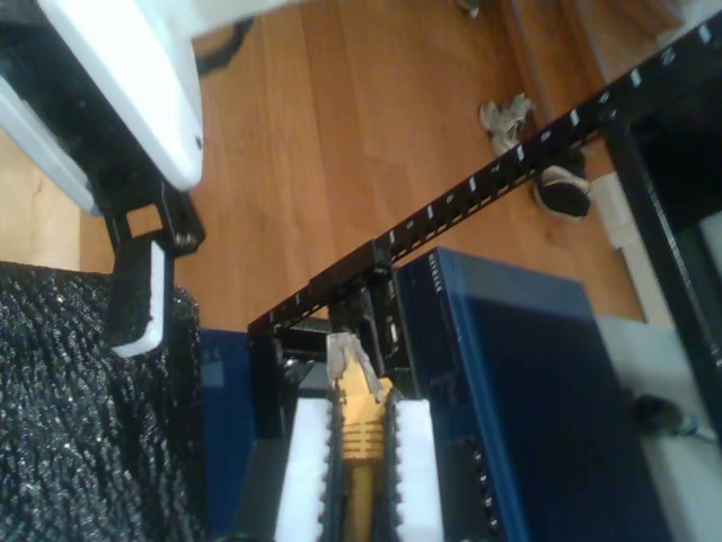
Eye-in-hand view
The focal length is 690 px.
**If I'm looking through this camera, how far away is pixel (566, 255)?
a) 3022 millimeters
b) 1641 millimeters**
a

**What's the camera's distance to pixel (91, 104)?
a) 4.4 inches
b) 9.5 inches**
b

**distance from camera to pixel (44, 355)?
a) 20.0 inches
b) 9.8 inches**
a

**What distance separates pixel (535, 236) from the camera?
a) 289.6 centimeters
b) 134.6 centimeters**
a

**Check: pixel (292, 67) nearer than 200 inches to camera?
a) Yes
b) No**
a

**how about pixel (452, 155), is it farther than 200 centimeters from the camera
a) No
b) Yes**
b

